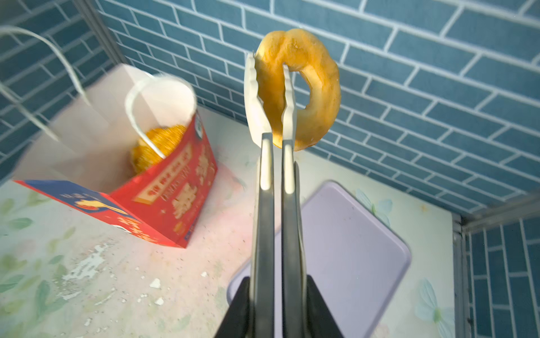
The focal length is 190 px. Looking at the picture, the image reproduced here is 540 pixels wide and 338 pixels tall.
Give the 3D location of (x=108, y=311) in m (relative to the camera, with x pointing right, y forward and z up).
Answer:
(-0.337, 0.382, -0.251)

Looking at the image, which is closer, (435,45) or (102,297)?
(435,45)

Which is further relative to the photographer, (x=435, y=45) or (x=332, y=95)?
(x=435, y=45)

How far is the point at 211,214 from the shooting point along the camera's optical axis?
0.484 meters

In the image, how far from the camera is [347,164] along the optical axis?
59.0cm

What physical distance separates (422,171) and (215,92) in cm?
62.1

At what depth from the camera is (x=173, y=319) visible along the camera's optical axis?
15.08 inches

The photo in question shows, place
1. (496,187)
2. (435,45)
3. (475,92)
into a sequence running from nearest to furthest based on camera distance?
(435,45) < (475,92) < (496,187)

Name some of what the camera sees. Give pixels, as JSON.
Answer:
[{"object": "ring doughnut", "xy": [318, 87]}]

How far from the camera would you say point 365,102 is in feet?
1.365

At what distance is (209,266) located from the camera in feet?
1.411

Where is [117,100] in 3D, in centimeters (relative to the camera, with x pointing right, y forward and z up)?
(-26.0, 31.4, 11.9)

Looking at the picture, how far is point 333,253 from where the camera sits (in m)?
0.459

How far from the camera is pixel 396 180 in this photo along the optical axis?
1.829ft

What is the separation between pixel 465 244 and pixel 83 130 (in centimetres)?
90.5

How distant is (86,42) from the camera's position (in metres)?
0.573

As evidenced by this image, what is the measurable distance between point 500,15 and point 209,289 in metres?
0.635

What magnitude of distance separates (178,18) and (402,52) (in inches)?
19.14
